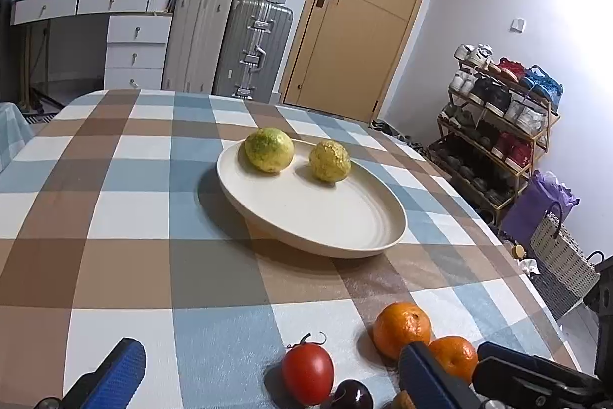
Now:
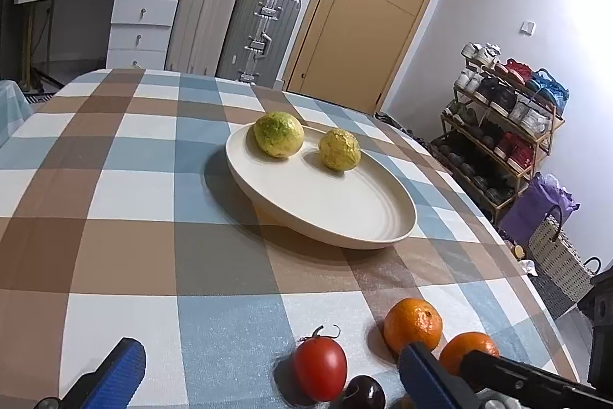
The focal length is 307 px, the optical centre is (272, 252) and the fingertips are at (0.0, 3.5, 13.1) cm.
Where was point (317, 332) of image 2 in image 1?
[304, 340]
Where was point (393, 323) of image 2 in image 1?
[382, 328]
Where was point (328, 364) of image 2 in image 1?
[315, 369]
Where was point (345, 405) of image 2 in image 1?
[334, 408]
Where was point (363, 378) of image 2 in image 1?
[350, 382]
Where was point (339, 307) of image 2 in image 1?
[329, 315]
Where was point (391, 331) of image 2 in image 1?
[380, 336]
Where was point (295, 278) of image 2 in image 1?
[285, 289]
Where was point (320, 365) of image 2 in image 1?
[307, 371]
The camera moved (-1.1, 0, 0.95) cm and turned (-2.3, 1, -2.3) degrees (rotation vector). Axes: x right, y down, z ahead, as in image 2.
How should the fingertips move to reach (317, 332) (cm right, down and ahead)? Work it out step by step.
In image 1: (304, 340)
Lens distortion: small
With the camera's turn undone = (304, 340) rotated by (2.3, -1, 2.3) degrees = (295, 328)
Shift in x = 295 - 317 = -22 px
Pixels from centre = 295 - 272 = 23 px
Depth = (focal length * move right - pixels from centre * move ahead) / shift = (307 * (-1.1) - 23 * 0.95) / (-22) = (-337.7 - 21.85) / (-22) = -359.55 / (-22) = 16.3 cm
Right of the camera ≈ 2.5 cm
Down from the camera ≈ 4.4 cm
From the fingertips = (right, down, depth) - fingertips = (2.5, 4.4, 16.3) - (0.0, 3.5, 13.1) = (2.5, 0.9, 3.2) cm
Between the fingers? no
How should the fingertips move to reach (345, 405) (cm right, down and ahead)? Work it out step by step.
In image 1: (334, 408)
Lens distortion: too large to triangulate
Estimated depth ≈ 14.2 cm
Right of the camera ≈ 3.8 cm
Down from the camera ≈ 8.0 cm
From the fingertips = (right, down, depth) - fingertips = (3.8, 8.0, 14.2) - (0.0, 3.5, 13.1) = (3.8, 4.5, 1.1) cm
Between the fingers? no
